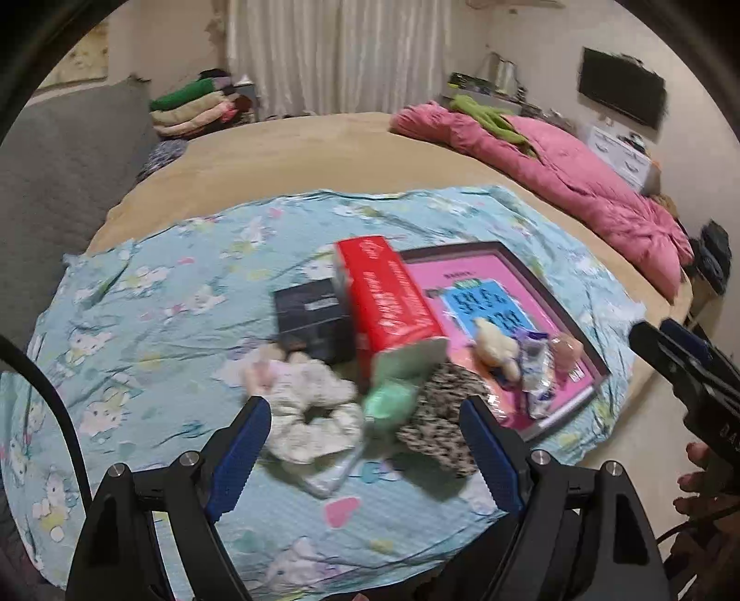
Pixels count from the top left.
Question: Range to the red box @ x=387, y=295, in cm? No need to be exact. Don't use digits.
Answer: twenty-eight centimetres

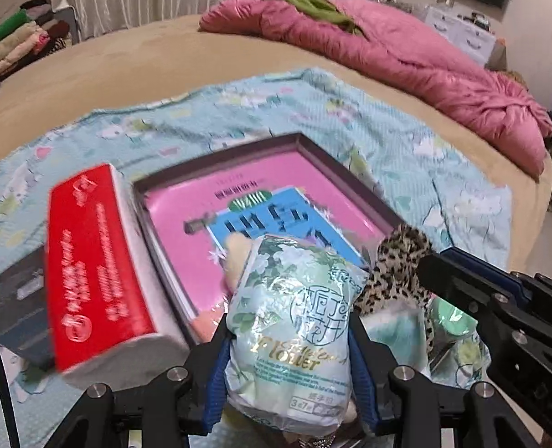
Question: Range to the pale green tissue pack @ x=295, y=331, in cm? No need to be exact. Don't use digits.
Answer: nine centimetres

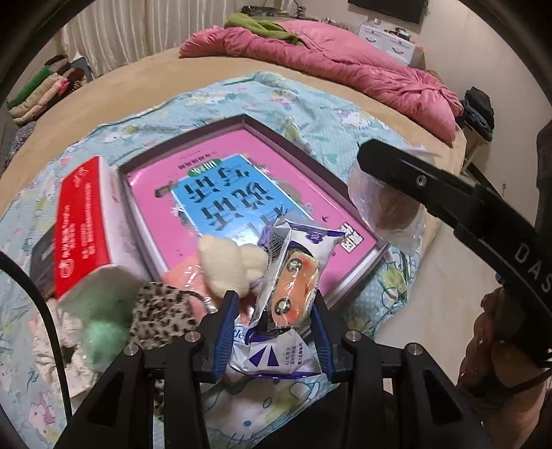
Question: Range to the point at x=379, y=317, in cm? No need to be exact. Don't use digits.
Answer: twenty-one centimetres

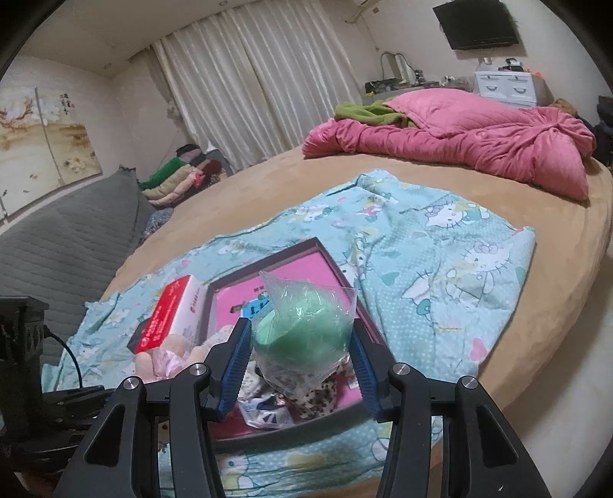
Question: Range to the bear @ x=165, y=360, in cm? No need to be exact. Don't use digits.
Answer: seventeen centimetres

